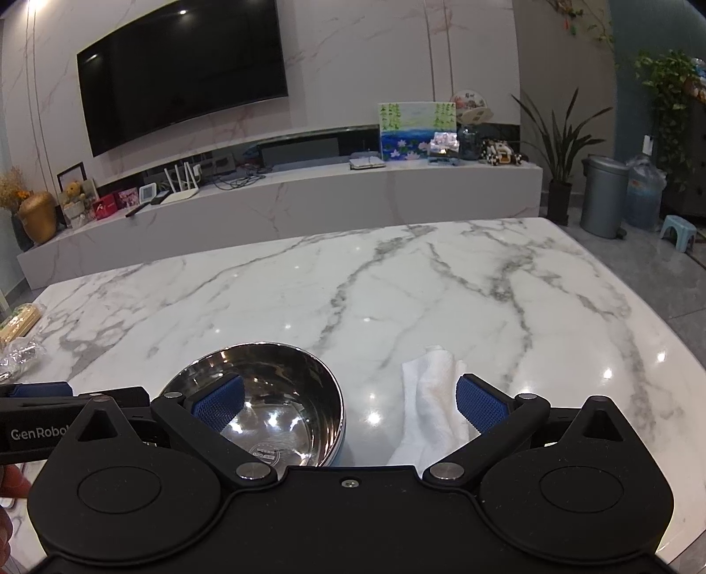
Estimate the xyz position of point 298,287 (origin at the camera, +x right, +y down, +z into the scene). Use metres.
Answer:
(-0.066, -0.012, 0.414)

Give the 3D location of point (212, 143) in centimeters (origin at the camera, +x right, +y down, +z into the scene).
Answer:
(-69.6, -77.0, 143.0)

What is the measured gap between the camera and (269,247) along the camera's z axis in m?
0.531

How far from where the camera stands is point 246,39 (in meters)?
1.096

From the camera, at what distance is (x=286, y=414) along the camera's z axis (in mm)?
195

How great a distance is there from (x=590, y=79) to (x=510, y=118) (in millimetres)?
645

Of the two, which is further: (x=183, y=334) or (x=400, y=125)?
(x=400, y=125)

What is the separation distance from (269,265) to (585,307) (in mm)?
427

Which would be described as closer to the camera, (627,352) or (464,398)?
(464,398)

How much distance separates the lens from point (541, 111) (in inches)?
52.01

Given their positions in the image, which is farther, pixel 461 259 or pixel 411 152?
pixel 411 152

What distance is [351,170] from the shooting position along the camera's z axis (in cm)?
136.1

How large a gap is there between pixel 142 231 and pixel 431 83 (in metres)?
1.590

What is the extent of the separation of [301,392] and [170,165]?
68.24 inches

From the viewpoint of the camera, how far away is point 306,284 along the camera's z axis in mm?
420

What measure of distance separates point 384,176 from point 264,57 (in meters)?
0.787

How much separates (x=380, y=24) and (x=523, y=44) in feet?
2.453

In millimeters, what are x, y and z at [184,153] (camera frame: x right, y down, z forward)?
(-858, -743, 1440)

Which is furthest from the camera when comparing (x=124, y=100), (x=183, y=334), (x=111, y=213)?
(x=111, y=213)

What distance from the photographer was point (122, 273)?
1.756ft

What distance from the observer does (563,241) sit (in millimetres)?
454

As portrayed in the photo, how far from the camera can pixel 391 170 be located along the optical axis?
1313mm

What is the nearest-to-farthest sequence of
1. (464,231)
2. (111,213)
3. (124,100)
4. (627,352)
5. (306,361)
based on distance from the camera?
(306,361)
(627,352)
(464,231)
(124,100)
(111,213)
